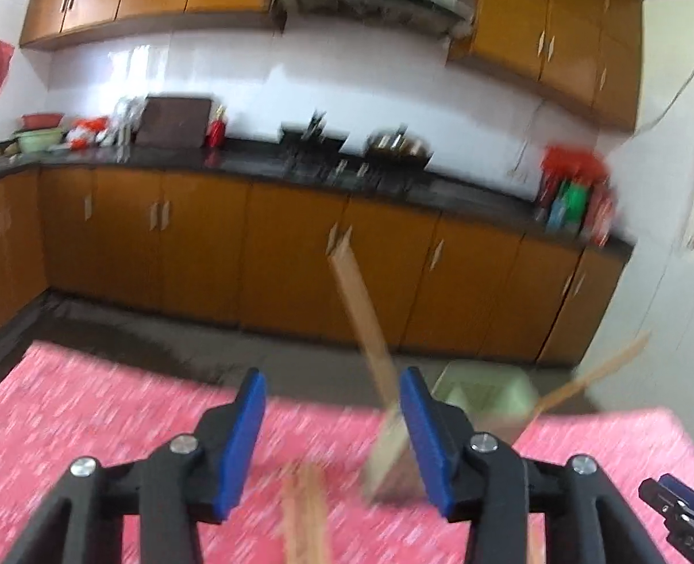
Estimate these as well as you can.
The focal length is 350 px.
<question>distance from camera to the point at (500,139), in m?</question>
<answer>1.780</answer>
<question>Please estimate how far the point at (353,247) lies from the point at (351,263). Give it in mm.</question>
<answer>63</answer>
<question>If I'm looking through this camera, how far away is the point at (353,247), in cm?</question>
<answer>141.6</answer>
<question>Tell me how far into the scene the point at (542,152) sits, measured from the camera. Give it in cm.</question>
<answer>180.9</answer>
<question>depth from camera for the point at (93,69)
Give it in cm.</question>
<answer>146.6</answer>
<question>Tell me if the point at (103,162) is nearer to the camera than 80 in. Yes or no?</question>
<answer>Yes.</answer>
